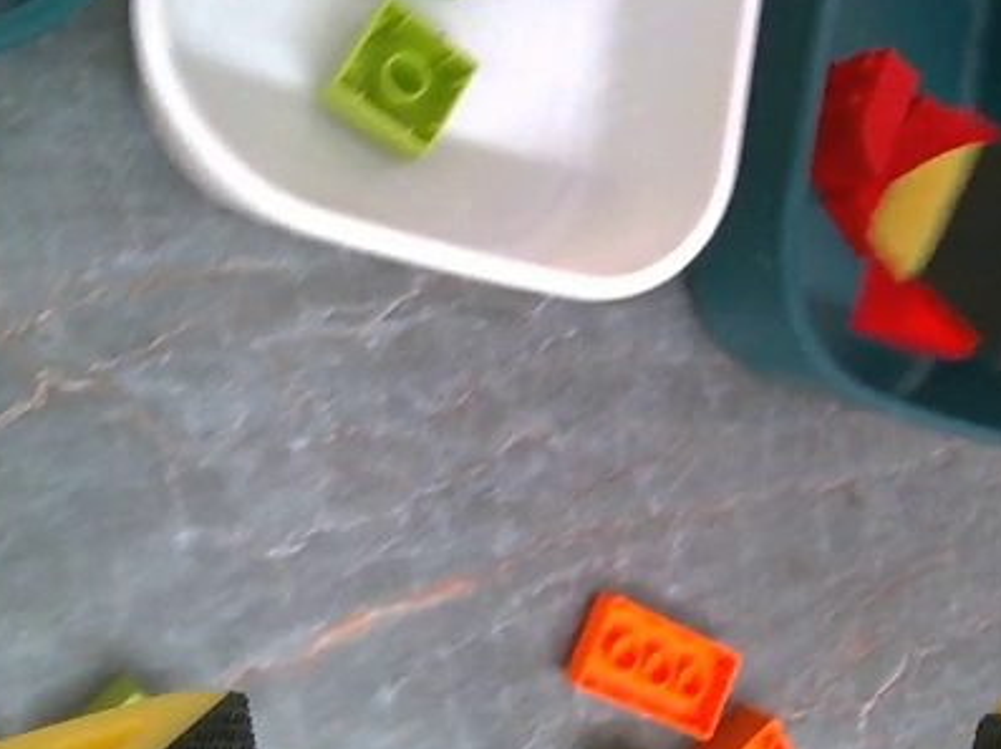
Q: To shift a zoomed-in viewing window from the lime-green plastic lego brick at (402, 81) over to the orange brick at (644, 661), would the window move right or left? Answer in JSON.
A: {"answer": "right"}
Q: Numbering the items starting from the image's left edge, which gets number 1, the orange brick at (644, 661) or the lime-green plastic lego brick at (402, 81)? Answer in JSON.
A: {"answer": "the lime-green plastic lego brick"}
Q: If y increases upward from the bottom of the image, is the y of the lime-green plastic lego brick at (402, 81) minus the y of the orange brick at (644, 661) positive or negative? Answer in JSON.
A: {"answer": "positive"}
